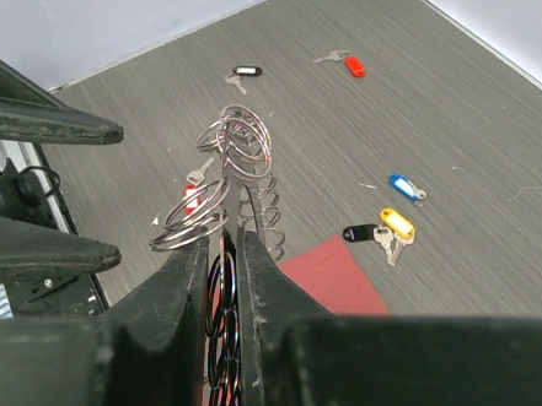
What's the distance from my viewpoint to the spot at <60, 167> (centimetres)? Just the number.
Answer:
69.6
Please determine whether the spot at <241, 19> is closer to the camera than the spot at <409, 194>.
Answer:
No.
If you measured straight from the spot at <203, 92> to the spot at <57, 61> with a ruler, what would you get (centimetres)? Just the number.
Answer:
27.9
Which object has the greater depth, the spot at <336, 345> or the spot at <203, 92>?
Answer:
spot at <203, 92>
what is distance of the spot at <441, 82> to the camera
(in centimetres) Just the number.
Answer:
76.9
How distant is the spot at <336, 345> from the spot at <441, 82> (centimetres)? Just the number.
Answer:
80.4
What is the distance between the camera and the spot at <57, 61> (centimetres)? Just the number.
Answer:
80.9
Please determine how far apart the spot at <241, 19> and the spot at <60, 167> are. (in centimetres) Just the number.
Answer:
41.8
